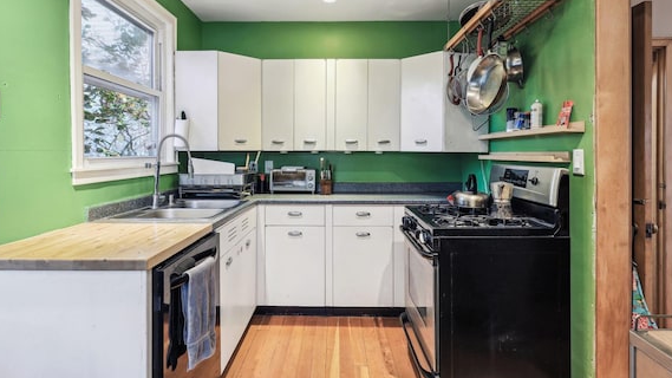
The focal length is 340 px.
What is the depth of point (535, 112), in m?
1.92
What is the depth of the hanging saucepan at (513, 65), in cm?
212.7
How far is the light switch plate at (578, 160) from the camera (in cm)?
163.3
